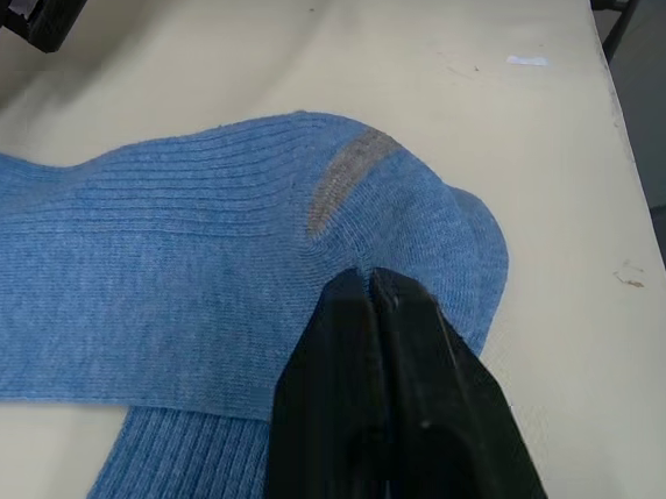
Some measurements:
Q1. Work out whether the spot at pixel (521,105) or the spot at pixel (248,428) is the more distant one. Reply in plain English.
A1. Of the spot at pixel (521,105) and the spot at pixel (248,428), the camera is farther from the spot at pixel (521,105).

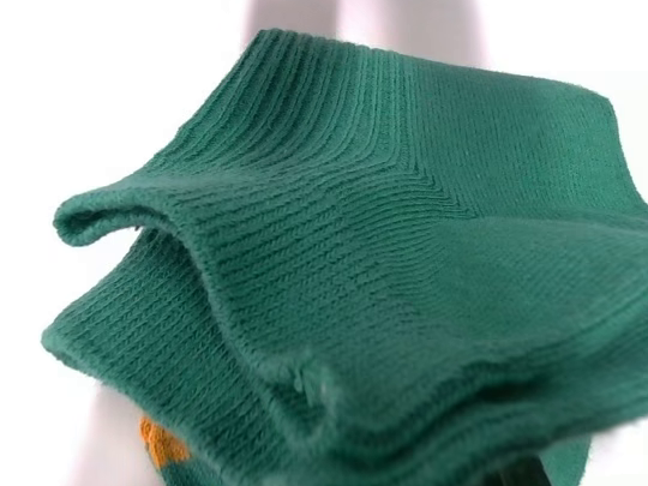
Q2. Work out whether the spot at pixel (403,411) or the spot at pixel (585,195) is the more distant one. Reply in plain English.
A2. Of the spot at pixel (403,411) and the spot at pixel (585,195), the camera is farther from the spot at pixel (585,195).

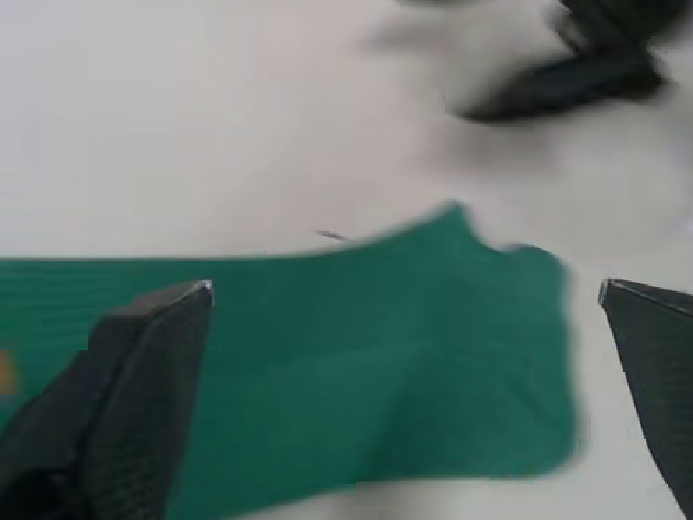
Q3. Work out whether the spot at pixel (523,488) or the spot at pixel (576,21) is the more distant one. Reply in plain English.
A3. Of the spot at pixel (523,488) and the spot at pixel (576,21), the camera is farther from the spot at pixel (576,21).

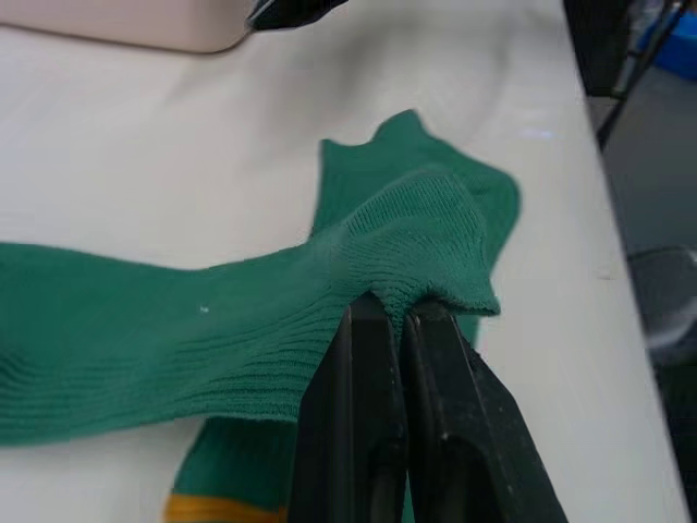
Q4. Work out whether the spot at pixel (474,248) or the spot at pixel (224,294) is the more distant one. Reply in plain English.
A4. Of the spot at pixel (474,248) and the spot at pixel (224,294), the camera is farther from the spot at pixel (224,294).

